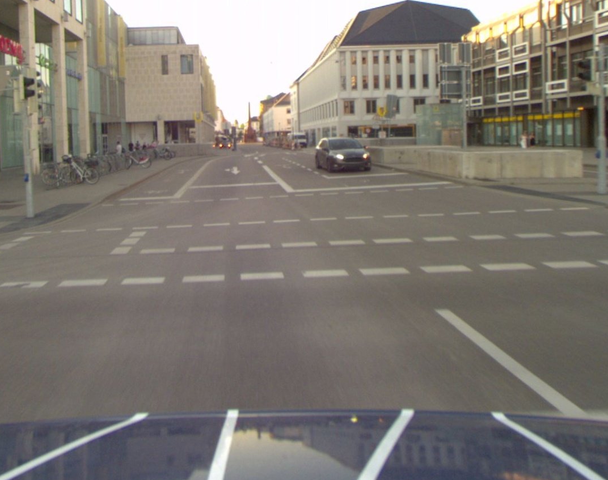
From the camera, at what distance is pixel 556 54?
42414 millimetres

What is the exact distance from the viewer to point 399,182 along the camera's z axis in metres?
17.3

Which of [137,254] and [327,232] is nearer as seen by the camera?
[137,254]

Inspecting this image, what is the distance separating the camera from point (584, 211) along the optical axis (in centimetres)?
1130

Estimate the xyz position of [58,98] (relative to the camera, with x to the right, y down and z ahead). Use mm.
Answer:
(-15433, -8650, 29489)

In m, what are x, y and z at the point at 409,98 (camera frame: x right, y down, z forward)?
(13.30, -18.74, 67.95)

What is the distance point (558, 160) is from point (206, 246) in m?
12.6

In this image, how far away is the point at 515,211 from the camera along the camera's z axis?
1129 centimetres

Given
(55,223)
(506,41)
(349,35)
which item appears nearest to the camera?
(55,223)

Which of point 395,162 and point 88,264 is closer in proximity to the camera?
point 88,264

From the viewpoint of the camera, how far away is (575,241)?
840 centimetres

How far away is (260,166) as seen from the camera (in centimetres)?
2719

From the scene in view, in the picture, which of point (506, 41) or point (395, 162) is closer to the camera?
point (395, 162)

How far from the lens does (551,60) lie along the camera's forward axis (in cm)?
4248

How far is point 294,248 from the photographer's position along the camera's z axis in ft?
26.9

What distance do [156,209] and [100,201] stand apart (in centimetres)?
252

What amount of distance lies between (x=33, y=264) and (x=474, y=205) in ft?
30.4

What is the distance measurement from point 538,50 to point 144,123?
47.0 m

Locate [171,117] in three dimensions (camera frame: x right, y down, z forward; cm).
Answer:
(-1764, -1584, 6397)

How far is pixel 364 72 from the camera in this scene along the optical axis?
66802 mm

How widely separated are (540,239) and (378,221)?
2.82m

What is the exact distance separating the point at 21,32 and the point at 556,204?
25.4 meters

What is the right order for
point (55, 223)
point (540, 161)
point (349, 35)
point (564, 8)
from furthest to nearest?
point (349, 35) > point (564, 8) > point (540, 161) > point (55, 223)
